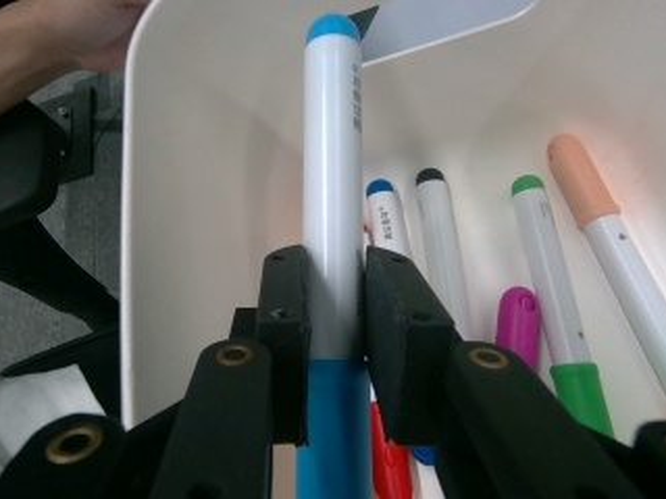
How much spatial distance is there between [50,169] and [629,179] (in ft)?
1.07

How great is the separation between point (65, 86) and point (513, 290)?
1.49 metres

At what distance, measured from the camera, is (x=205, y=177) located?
0.14 meters

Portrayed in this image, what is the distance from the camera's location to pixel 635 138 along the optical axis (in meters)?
0.21

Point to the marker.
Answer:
(336,208)

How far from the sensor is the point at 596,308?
0.684 feet

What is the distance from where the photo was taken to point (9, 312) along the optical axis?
3.391ft

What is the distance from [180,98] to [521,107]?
156 mm

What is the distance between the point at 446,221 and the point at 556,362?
0.08 m

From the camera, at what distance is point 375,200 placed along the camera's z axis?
233mm

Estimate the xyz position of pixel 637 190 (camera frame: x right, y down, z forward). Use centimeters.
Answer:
(13.5, -2.6, 21.4)

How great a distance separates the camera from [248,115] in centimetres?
17.7

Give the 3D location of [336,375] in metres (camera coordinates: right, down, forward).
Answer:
(0.000, 0.025, 0.090)

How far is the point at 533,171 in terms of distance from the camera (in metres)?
0.23

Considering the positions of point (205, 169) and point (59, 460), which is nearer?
point (59, 460)

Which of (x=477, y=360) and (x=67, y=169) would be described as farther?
(x=67, y=169)

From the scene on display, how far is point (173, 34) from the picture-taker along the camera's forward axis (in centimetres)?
13.0

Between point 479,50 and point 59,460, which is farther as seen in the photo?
point 479,50
